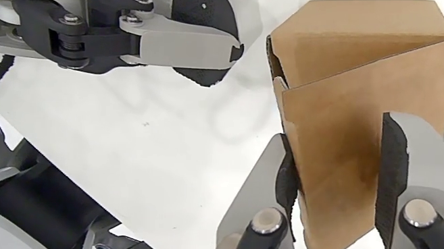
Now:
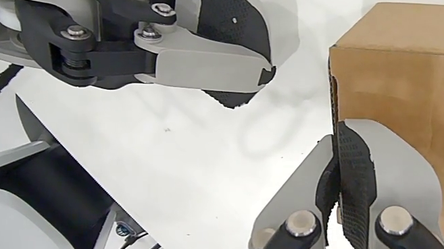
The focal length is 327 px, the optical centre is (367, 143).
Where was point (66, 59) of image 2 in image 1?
[63, 42]
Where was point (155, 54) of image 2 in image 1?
[138, 36]
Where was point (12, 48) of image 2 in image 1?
[9, 41]
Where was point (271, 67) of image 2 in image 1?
[239, 44]
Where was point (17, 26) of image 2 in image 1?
[15, 20]
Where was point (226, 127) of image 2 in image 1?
[200, 115]
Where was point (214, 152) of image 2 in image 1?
[193, 141]
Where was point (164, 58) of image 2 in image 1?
[147, 39]
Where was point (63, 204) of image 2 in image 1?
[41, 227]
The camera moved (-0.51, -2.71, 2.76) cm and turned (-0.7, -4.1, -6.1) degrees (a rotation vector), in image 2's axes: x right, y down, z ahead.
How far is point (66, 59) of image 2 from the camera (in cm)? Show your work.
Match in image 1: (63, 42)
Lens distortion: too large to triangulate
Depth by eye: about 11.4 cm
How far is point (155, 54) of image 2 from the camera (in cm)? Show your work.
Match in image 1: (138, 36)
Lens distortion: small
Without the rotation = (138, 36) rotated by (0.7, 4.1, 6.1) degrees = (182, 15)
Parallax in y = 15 - 54 = -39 px
Pixels from centre = 15 - 143 = -128 px
Depth = (focal length * move down - pixels from centre * move ahead) / parallax = (327 * (-2.71) - (-128) * 2.76) / (-39) = (-886.17 - (-353.28)) / (-39) = -532.89 / (-39) = 13.7 cm
